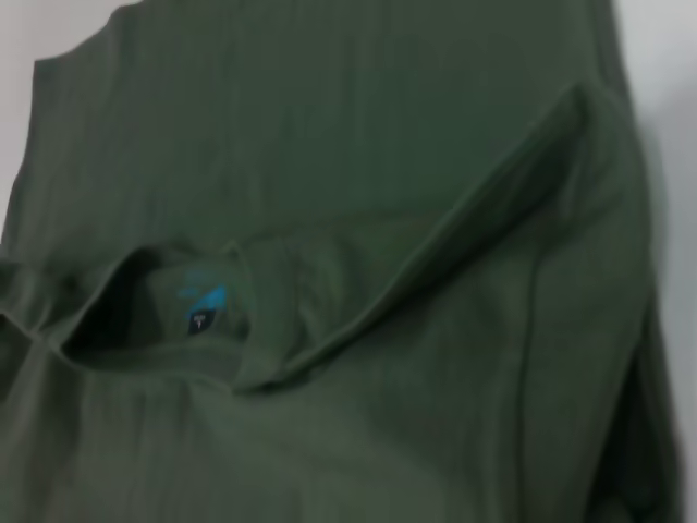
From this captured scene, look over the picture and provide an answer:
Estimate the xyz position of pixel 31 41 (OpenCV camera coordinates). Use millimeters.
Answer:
(-343, -236, 706)

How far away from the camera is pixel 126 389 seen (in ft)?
1.33

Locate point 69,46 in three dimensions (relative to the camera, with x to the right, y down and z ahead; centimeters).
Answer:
(-27.2, -20.7, 63.4)

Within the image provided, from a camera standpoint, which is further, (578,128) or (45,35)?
(45,35)

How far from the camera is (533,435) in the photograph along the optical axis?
0.23m

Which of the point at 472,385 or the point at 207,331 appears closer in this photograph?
the point at 472,385

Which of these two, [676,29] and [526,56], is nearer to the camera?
[676,29]

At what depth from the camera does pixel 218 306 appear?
0.38m

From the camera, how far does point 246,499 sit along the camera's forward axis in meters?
0.32

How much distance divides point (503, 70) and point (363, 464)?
0.18 meters

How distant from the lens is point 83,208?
1.687 ft

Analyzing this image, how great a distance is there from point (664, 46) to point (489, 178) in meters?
0.09

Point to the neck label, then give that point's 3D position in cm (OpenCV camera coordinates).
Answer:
(204,308), at (-8.7, 2.6, 38.4)

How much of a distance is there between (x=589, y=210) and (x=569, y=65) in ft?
0.25

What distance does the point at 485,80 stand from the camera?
30.7cm

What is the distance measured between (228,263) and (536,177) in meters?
0.20

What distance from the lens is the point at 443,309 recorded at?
271 millimetres

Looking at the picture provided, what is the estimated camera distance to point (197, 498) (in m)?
0.34
